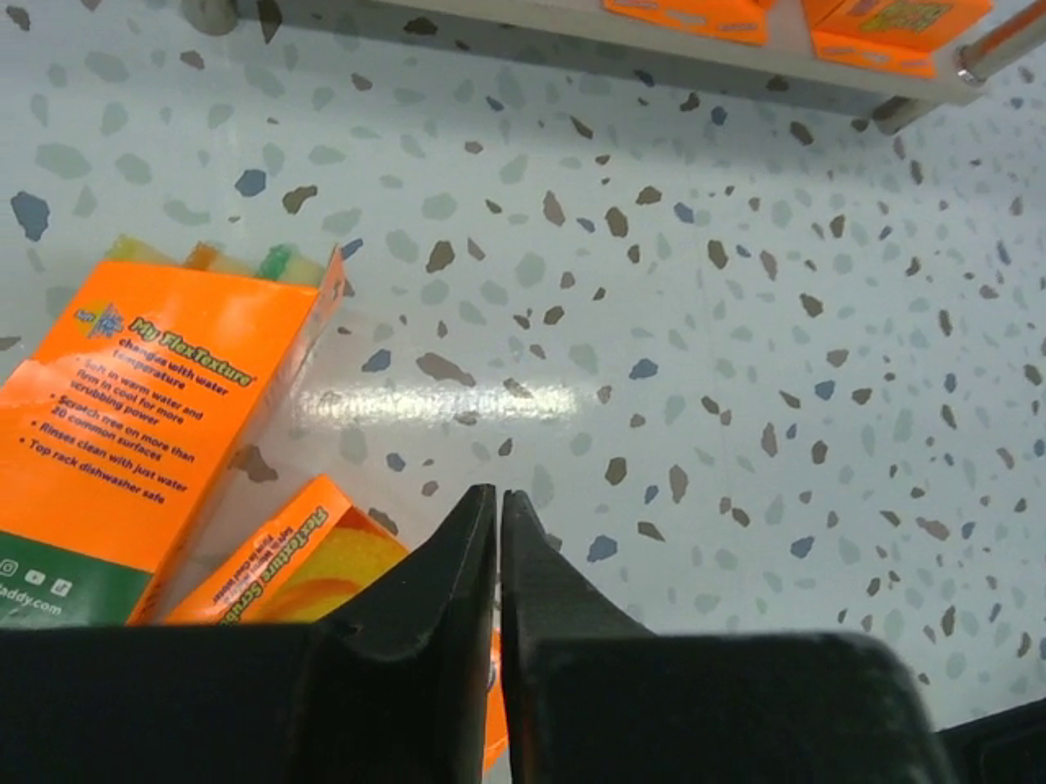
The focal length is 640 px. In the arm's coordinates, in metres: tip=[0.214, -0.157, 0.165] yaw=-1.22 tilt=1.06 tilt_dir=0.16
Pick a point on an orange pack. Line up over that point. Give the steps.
Orange pack: at (165, 363)
Where the gripper would land: (397, 509)
Offset right in the picture ≈ -0.088 m
Offset up in the picture ≈ 0.045 m
Picture right, in the arm's axes = (cos(yaw), sin(yaw)) = (cos(-1.22), sin(-1.22)) = (0.344, -0.939)
Picture up, in the arm's axes = (-sin(yaw), cos(yaw)) = (0.939, 0.344)
Move = offset right × picture right + offset up × picture up = -0.088 × (0.344, -0.939) + 0.045 × (0.939, 0.344) = (0.012, 0.098) m
Goal = tip + move = (0.214, -0.157) + (0.012, 0.098) = (0.226, -0.059) m
Distance to move = √(0.012² + 0.098²) = 0.099 m
Lined up before moving (within 0.02 m)? 0.099 ≥ 0.02, so no
